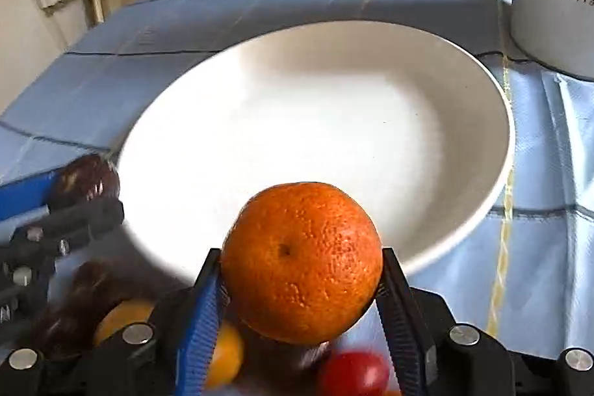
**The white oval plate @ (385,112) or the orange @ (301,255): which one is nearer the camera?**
The orange

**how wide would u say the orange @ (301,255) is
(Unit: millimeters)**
Approximately 40 mm

